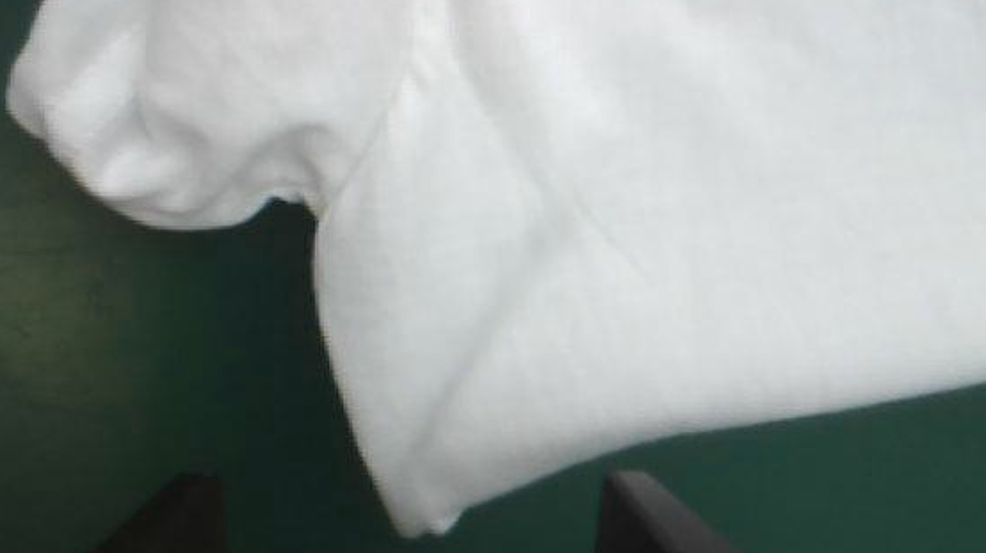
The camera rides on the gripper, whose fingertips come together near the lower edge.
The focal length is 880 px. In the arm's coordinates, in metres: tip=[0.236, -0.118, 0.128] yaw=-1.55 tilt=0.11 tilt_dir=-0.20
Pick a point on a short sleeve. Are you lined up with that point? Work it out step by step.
Short sleeve: pixel (209, 72)
Spot straight below the gripper: (412, 434)
Gap right in the image ~ -0.029 m
Gap up in the image ~ 0.062 m
Image right, in the arm's axes = (cos(yaw), sin(yaw)) = (cos(-1.55), sin(-1.55)) = (0.021, -1.000)
Image up, in the arm's axes = (-sin(yaw), cos(yaw)) = (1.000, 0.021)
Move = gap right * image right + gap up * image up = -0.029 * (0.021, -1.000) + 0.062 * (1.000, 0.021) = (0.061, 0.030) m
New position = tip + move = (0.236, -0.118) + (0.061, 0.030) = (0.297, -0.088) m
Distance to move = sqrt(0.061**2 + 0.030**2) = 0.068 m
Lined up (within 0.02 m)? 0.068 >= 0.02, so no
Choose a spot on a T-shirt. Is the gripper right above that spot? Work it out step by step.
T-shirt: pixel (639, 180)
Spot straight below the gripper: (412, 434)
Gap right in the image ~ 0.042 m
Gap up in the image ~ 0.041 m
Image right, in the arm's axes = (cos(yaw), sin(yaw)) = (cos(-1.55), sin(-1.55)) = (0.021, -1.000)
Image up, in the arm's axes = (-sin(yaw), cos(yaw)) = (1.000, 0.021)
Move = gap right * image right + gap up * image up = 0.042 * (0.021, -1.000) + 0.041 * (1.000, 0.021) = (0.042, -0.041) m
New position = tip + move = (0.236, -0.118) + (0.042, -0.041) = (0.278, -0.159) m
Distance to move = sqrt(0.042**2 + (-0.041)**2) = 0.059 m
Lined up (within 0.02 m)? 0.059 >= 0.02, so no
